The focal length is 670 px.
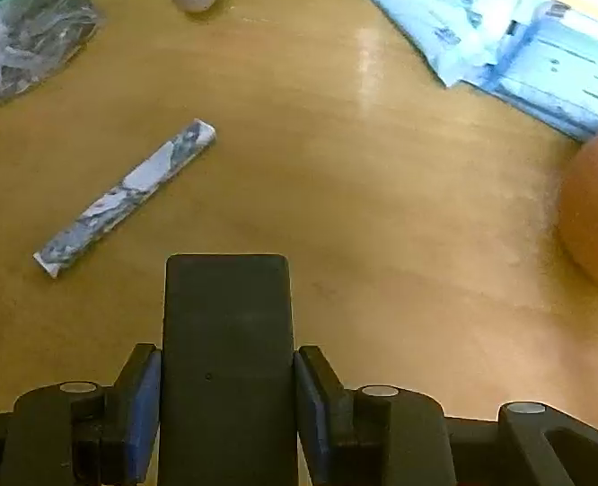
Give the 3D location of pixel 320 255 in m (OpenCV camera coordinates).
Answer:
(0.010, 0.006, 0.320)

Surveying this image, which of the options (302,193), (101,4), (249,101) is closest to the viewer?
(302,193)

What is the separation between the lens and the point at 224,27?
0.43 m

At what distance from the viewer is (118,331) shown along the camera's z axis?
0.31m

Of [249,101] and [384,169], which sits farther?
[249,101]

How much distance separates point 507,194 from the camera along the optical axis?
0.33m

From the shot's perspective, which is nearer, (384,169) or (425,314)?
(425,314)

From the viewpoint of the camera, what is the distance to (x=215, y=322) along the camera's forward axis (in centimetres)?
14.8

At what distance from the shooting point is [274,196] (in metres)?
0.34

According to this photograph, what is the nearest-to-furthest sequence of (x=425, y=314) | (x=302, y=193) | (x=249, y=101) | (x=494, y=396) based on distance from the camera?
(x=494, y=396)
(x=425, y=314)
(x=302, y=193)
(x=249, y=101)

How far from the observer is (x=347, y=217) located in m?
0.33

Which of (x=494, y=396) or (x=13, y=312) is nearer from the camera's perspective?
(x=494, y=396)

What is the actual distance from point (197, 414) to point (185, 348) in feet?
0.05

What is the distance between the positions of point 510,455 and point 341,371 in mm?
205

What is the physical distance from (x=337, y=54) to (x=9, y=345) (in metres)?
0.25

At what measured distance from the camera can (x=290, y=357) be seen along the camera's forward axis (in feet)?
0.47

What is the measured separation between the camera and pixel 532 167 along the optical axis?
13.21 inches

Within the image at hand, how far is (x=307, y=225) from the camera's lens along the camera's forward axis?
0.33 m

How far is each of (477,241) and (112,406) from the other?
0.24 meters

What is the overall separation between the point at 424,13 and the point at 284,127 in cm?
11.5

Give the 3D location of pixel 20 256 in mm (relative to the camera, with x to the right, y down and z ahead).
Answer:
(-148, 8, 337)

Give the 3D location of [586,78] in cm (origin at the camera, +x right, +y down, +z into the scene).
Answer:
(15.0, -8.2, 31.8)

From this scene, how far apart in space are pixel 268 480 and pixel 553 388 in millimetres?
180
